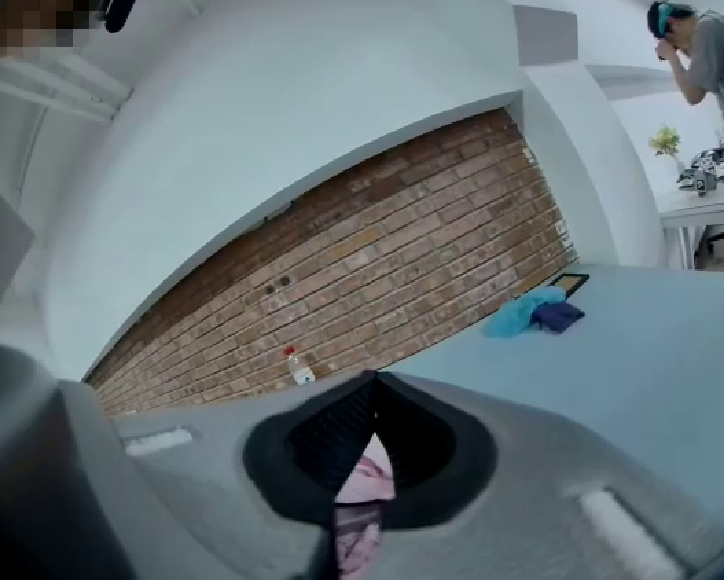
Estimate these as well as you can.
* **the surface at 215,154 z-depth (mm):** 551
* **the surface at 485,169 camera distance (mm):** 591
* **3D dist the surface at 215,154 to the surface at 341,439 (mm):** 870
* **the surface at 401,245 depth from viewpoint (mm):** 666
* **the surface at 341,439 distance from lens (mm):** 82
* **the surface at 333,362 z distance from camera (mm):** 754
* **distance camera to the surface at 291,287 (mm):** 729
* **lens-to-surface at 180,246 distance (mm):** 613
